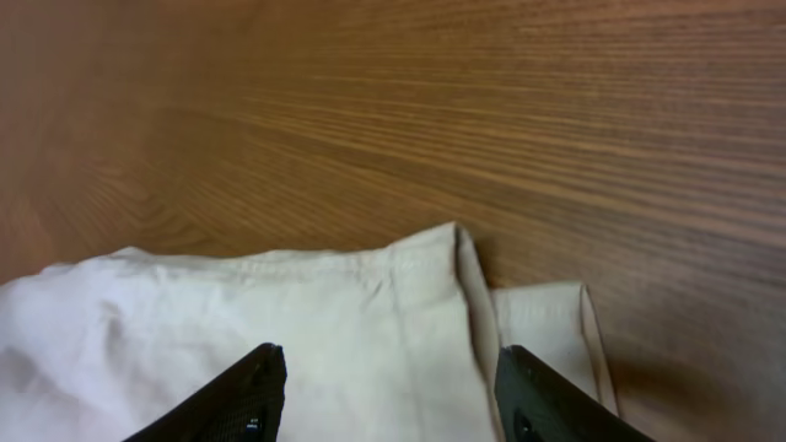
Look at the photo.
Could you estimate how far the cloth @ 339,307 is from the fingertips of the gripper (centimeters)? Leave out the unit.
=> 9.1
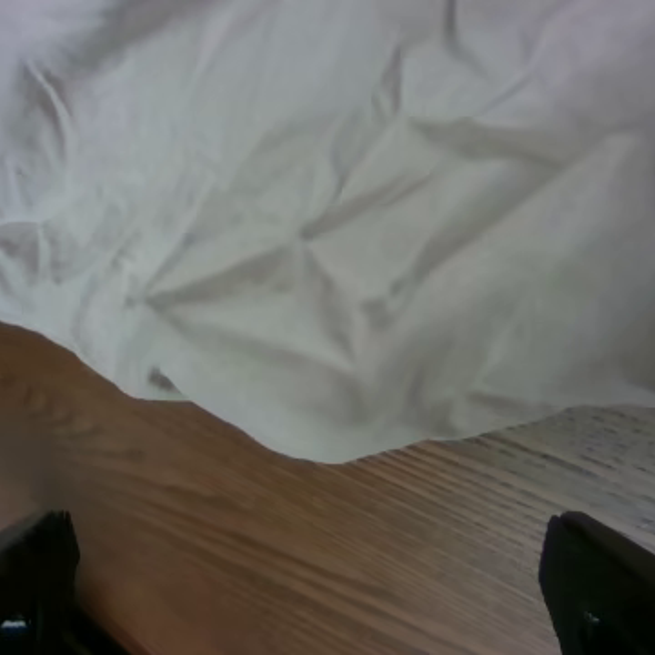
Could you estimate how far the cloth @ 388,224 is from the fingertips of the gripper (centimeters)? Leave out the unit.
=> 12.5
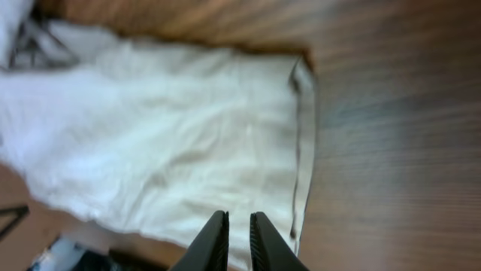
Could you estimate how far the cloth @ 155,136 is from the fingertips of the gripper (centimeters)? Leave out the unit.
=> 14.4
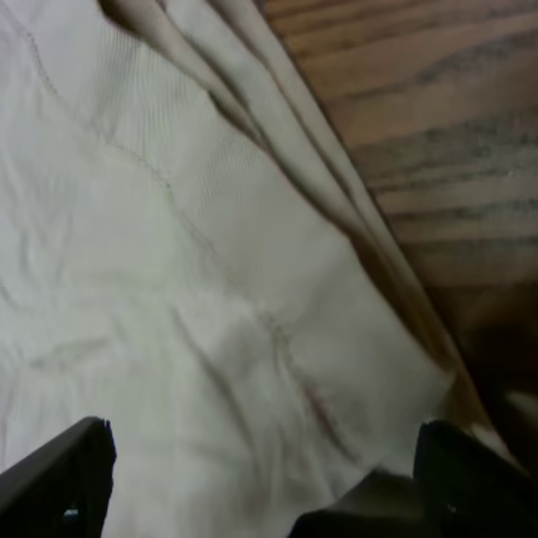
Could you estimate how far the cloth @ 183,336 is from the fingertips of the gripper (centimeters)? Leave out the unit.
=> 4.6
